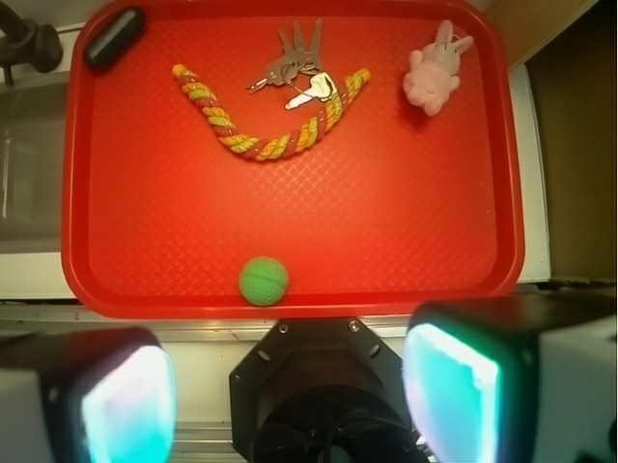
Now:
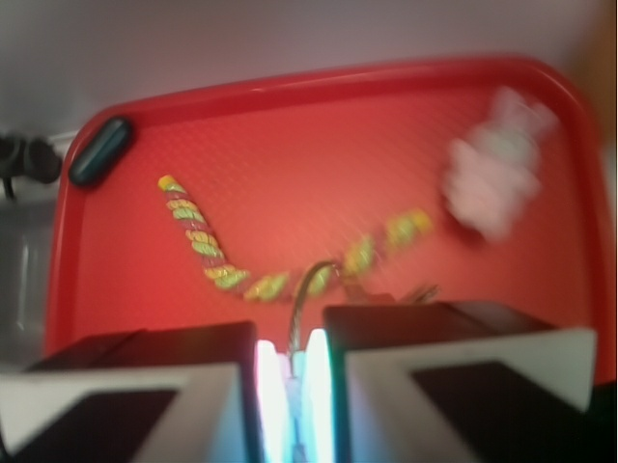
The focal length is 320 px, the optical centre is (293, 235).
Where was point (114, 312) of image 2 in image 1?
[135, 179]
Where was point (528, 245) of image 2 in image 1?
[455, 129]
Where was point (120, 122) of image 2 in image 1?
[133, 12]
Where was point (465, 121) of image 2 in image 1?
[417, 40]
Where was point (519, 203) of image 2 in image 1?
[450, 100]
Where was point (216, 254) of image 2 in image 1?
[231, 125]
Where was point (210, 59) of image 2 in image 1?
out of view
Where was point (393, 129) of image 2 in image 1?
[366, 41]
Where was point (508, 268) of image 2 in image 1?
[441, 143]
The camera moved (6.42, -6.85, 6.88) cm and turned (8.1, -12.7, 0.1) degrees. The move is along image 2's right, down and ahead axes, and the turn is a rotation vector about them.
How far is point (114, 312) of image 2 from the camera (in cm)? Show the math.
Same point in image 1: (135, 179)
Lens distortion: small
With the camera's turn undone = (135, 179) rotated by (-8.1, 12.7, -0.1) degrees = (217, 228)
Parallax in x = 217 − 114 = 103 px
Pixels from centre = 217 − 293 = -76 px
Depth = (focal length × move right − pixels from centre × move ahead) / parallax = (320 × 6.42 − (-76) × 6.88) / 103 = (2054.4 − (-522.88)) / 103 = 2577.28 / 103 = 25.0 cm
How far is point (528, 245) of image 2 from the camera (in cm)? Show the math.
Same point in image 1: (455, 129)
Lens distortion: too large to triangulate
Depth ≈ 19.9 cm
